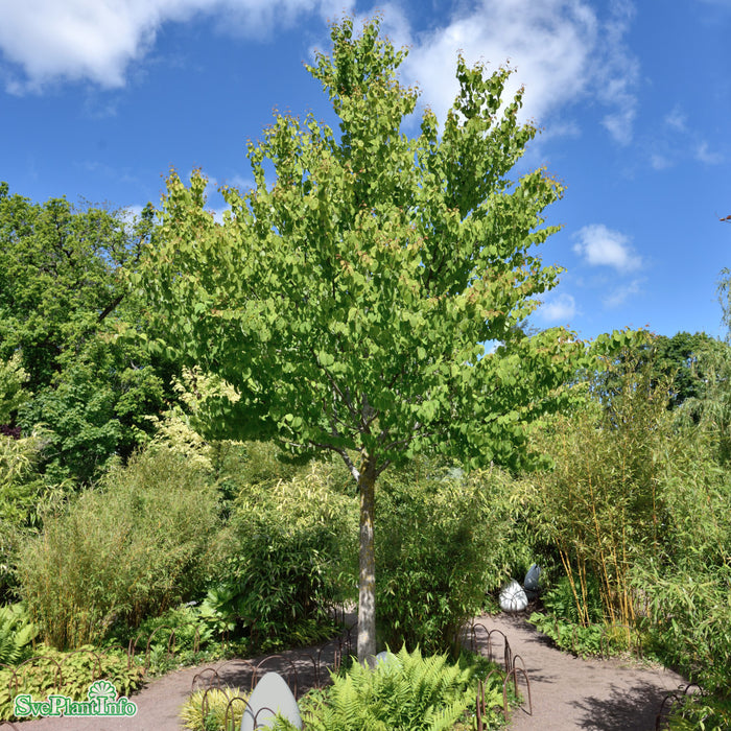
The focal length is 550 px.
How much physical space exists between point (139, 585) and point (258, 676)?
2042mm

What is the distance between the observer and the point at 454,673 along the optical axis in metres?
4.82

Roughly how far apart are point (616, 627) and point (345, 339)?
613cm

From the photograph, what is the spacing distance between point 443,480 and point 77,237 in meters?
17.4

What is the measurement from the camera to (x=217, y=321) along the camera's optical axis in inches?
225

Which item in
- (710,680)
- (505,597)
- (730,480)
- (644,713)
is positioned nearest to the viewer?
(710,680)

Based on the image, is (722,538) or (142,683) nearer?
(722,538)

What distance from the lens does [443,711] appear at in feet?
14.4

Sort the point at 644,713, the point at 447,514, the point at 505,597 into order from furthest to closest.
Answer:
the point at 505,597, the point at 447,514, the point at 644,713

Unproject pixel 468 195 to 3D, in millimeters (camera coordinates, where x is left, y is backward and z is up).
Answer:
(-1219, -6500, 2011)

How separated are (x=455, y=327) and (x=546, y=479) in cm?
455

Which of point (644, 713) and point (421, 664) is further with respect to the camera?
point (644, 713)

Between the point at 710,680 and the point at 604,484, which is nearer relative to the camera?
the point at 710,680

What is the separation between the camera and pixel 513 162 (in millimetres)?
6684

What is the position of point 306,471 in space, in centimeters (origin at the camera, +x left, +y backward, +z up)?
(117, -1091, -211)

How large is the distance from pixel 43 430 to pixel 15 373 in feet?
5.78

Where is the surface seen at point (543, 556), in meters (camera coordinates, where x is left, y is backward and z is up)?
(-3.47, -10.70, -3.72)

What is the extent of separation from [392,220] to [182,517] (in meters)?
5.98

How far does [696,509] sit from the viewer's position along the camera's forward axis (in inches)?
186

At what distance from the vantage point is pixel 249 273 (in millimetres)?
5539

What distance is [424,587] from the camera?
6.79 metres

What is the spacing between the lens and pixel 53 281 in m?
19.0

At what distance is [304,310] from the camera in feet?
17.7
